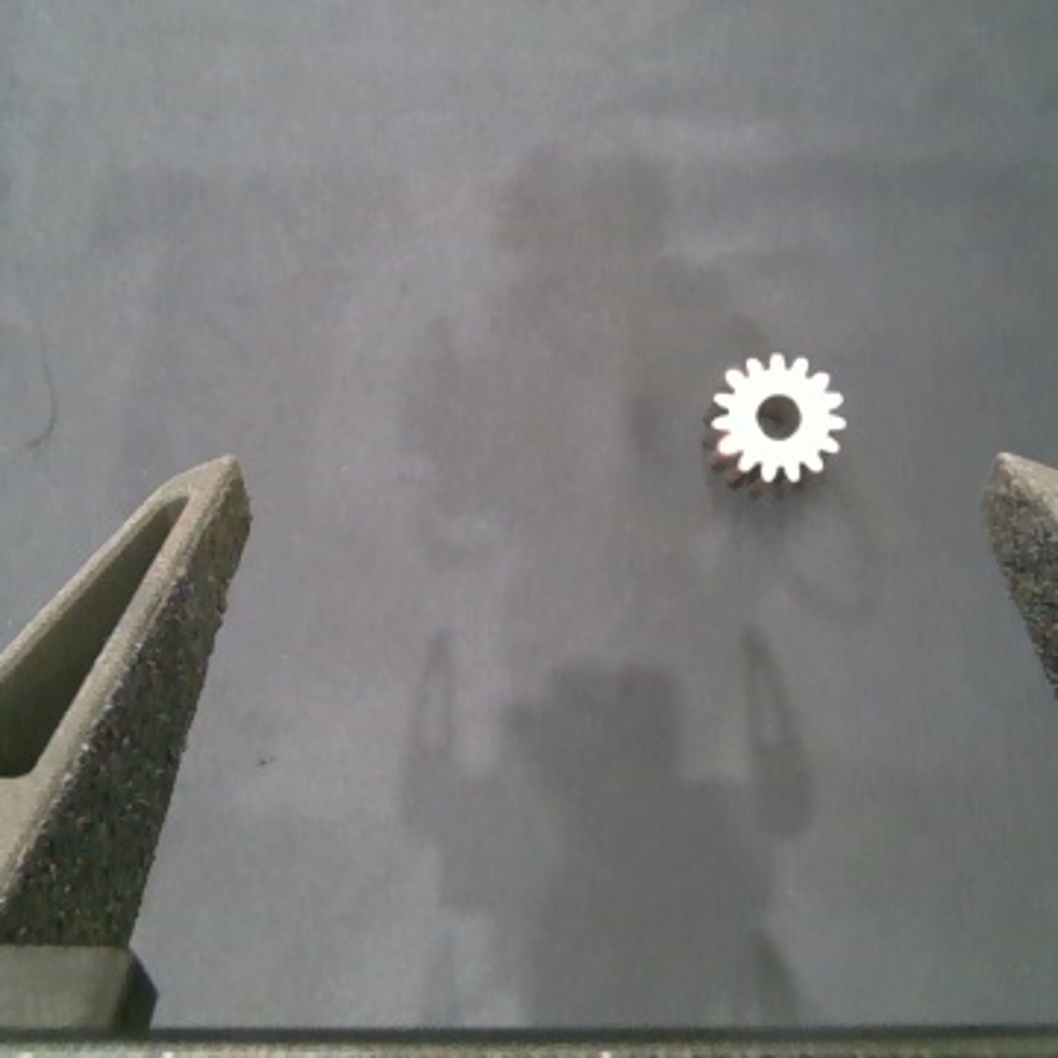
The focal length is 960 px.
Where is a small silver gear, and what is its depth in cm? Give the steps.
Position in the image: (771, 430)
Edges: (771, 485), (786, 360)
Size in pixels = √((786 − 771)² + (485 − 360)²) = 126 px
Actual size ≈ 4.0 cm
Depth = focal length × actual size / size in pixels = 960 × 4.0 / 126 = 30.5 cm
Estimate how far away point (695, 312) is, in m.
0.333
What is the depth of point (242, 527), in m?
0.125
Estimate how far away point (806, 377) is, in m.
0.303
